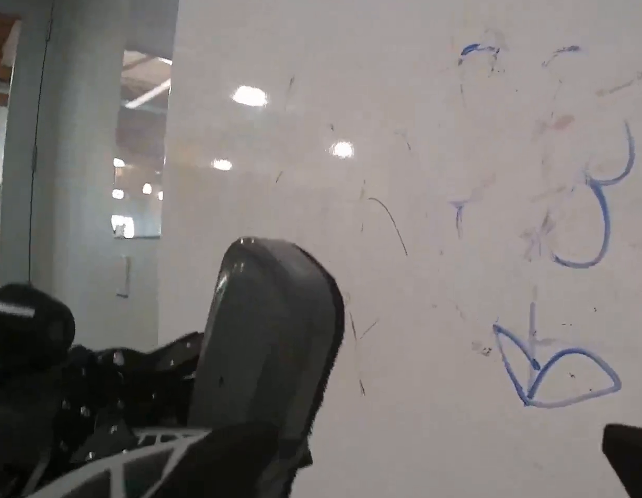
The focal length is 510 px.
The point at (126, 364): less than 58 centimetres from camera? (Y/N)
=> Y.
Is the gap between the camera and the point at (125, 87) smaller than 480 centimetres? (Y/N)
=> Y.
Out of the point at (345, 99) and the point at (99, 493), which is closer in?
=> point at (99, 493)
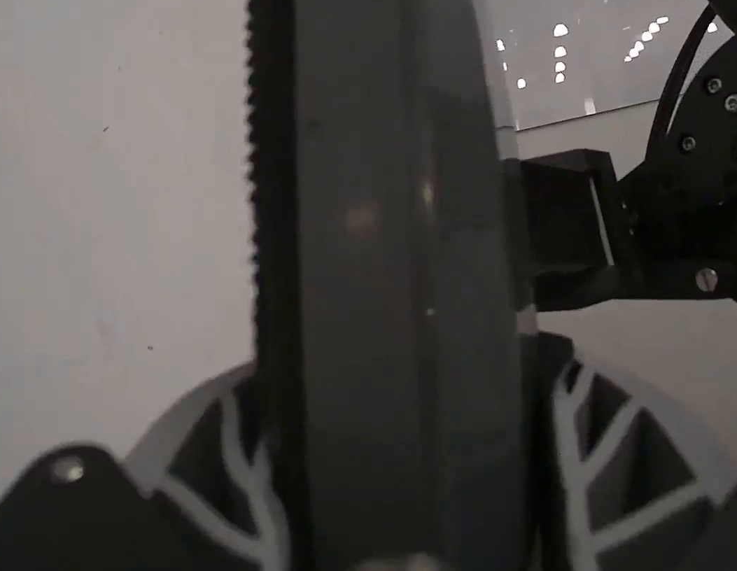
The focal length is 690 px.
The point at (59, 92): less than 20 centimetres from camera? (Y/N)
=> N.
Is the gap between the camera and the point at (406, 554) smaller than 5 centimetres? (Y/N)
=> N.
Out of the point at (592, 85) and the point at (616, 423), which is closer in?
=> point at (616, 423)
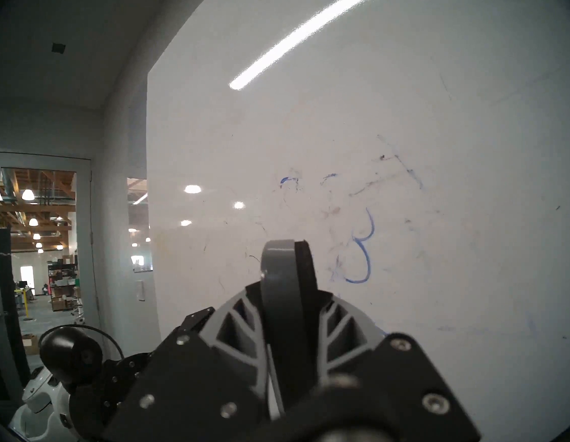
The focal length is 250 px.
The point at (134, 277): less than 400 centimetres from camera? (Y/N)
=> Y.
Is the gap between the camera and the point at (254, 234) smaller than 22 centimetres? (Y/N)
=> N.
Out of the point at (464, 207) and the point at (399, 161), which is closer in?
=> point at (464, 207)
